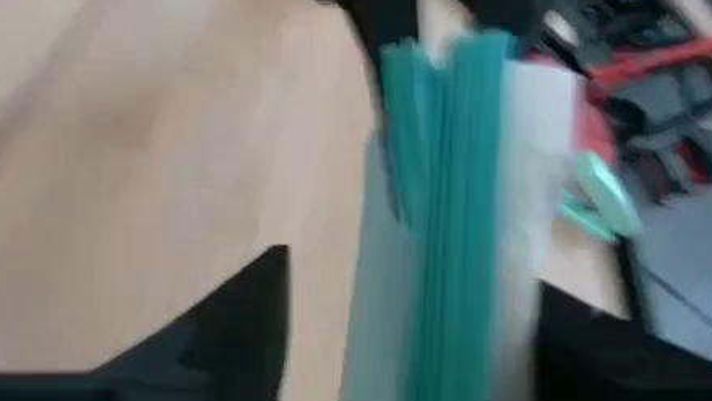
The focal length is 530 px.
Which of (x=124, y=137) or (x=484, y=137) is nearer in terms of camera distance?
(x=484, y=137)

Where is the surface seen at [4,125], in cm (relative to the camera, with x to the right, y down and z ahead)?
(-13.9, -2.9, 19.6)

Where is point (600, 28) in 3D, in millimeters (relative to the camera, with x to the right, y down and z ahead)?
(1714, -1210, 3727)

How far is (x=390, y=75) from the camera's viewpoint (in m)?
0.074

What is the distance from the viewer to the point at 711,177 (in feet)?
10.936

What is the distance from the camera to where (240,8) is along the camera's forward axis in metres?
0.313

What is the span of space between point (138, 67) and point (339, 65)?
14.8 cm

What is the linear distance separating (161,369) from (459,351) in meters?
0.037

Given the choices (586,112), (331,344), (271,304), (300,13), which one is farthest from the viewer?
(586,112)

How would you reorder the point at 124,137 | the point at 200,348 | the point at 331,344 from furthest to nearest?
the point at 331,344 → the point at 124,137 → the point at 200,348

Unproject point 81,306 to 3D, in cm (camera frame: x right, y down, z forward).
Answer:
(-10.4, 4.0, 19.3)

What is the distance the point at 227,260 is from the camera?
243 millimetres

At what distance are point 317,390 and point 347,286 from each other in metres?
0.059

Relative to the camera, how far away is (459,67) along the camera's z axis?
0.072 meters

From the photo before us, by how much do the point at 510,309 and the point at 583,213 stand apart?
1.517 ft

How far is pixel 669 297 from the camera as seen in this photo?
2897 mm

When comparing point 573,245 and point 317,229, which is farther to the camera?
point 573,245

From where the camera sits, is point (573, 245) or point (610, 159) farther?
point (610, 159)

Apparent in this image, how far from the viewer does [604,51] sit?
3.697 m

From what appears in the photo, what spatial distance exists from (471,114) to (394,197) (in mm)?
16

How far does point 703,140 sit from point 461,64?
12.675 ft

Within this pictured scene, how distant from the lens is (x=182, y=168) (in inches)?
9.62

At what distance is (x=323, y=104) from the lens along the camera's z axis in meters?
0.331
